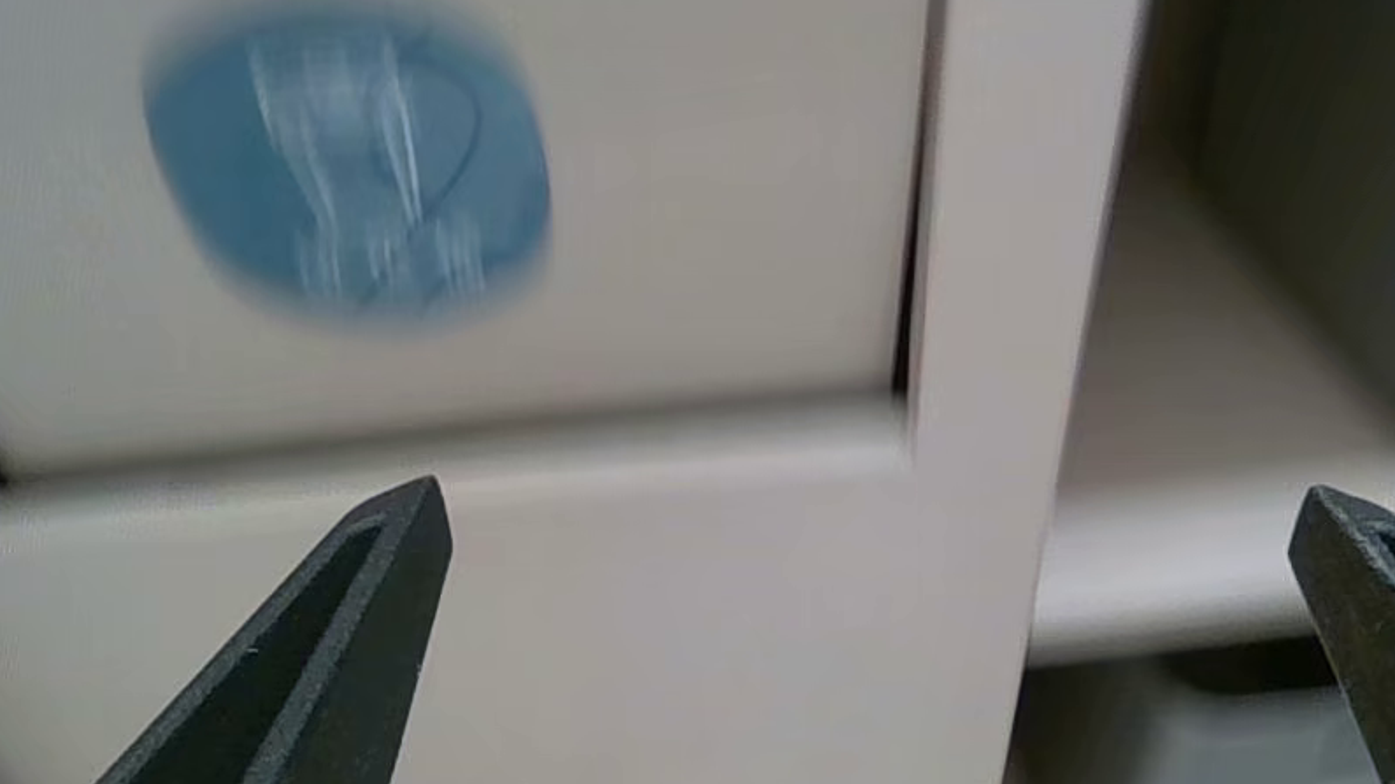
estimated width of the round blue sticker at 336,116: 4 inches
camera-to-built-in trash bin at 1194,760 distance: 23 inches
depth reading for the round blue sticker at 336,116: 11 inches
